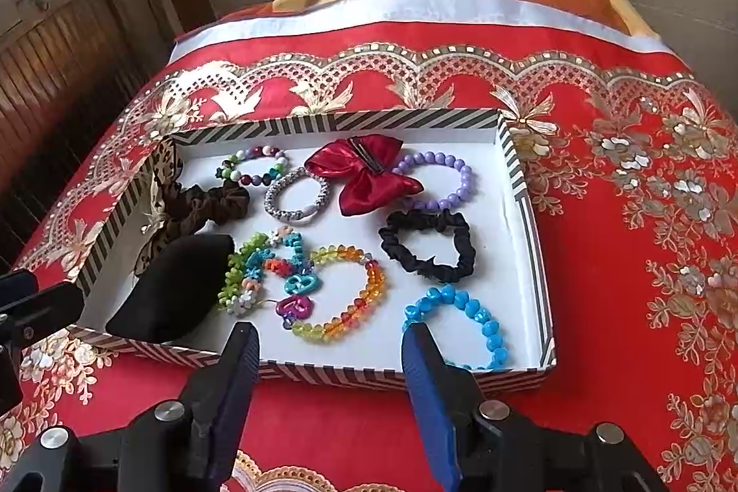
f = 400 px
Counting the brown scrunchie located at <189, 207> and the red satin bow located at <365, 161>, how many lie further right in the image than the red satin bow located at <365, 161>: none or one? None.
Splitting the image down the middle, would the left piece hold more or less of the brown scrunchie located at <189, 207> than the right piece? More.
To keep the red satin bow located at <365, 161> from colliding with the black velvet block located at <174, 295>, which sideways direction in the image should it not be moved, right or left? Left.
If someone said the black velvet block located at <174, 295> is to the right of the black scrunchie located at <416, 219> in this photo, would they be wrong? Yes.
